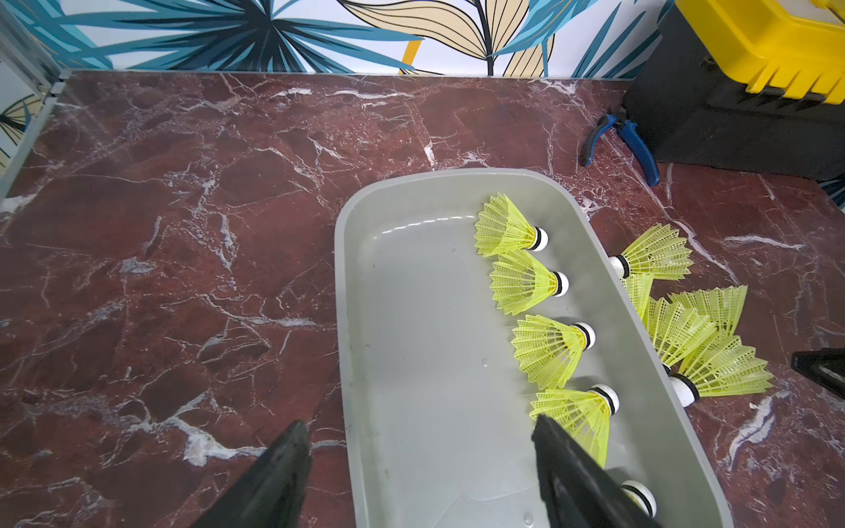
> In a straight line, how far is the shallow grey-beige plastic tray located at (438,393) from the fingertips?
The gap is 0.192 m.
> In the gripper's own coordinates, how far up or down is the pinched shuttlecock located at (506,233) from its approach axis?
The gripper's vertical error to the pinched shuttlecock located at (506,233), expressed in its own frame, is 0.024 m down.
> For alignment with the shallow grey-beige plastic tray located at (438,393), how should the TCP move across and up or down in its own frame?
You'd move 0.016 m to the right and 0.138 m down.
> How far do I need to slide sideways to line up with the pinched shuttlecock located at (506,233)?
Around 0.087 m to the right.
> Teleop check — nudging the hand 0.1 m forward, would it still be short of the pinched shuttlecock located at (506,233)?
yes
